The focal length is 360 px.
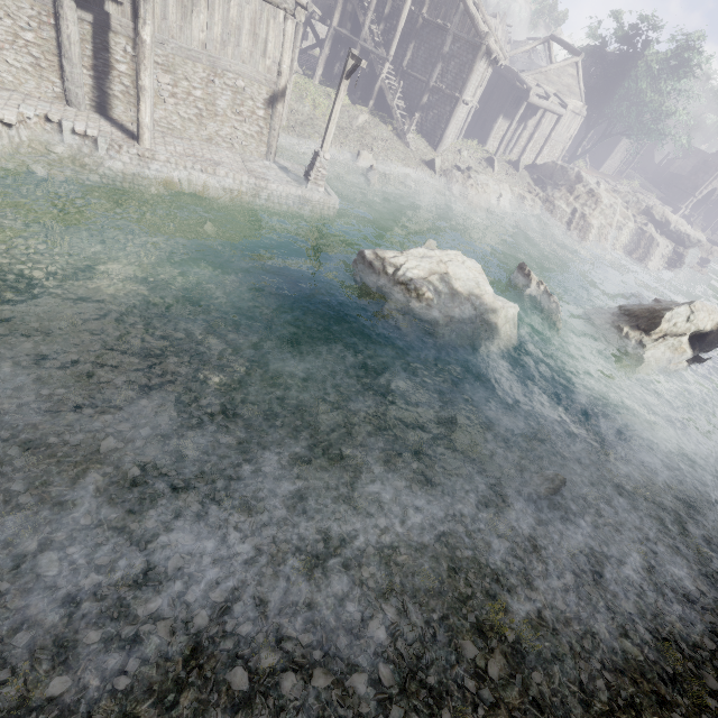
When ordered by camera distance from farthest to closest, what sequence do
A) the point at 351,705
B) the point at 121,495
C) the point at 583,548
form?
1. the point at 583,548
2. the point at 121,495
3. the point at 351,705

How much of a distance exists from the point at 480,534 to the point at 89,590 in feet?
20.5

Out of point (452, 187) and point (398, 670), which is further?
point (452, 187)

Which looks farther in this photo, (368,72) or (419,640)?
(368,72)

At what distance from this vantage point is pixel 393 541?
6305 millimetres

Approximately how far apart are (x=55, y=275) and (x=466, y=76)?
26801 millimetres

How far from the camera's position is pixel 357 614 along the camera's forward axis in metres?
5.16

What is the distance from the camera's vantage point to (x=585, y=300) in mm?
21219

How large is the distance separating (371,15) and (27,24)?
66.6ft

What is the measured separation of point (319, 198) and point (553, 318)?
456 inches

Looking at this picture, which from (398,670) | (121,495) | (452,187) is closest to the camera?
(398,670)

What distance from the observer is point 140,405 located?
6961mm

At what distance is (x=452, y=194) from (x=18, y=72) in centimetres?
2164

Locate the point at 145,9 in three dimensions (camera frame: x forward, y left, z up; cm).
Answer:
(1039, 619, 1011)

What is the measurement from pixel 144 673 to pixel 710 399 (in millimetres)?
22647

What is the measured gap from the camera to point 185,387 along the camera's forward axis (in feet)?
25.0

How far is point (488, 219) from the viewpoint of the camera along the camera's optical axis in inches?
961

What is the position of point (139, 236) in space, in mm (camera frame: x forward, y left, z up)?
(10969, 6701, 3753)

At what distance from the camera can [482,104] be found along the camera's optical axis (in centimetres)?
3244

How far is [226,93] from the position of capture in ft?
47.1

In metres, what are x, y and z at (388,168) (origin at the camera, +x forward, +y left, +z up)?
(22.67, -1.88, 12.01)

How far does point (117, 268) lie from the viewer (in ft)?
31.7

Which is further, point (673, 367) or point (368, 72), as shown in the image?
point (368, 72)
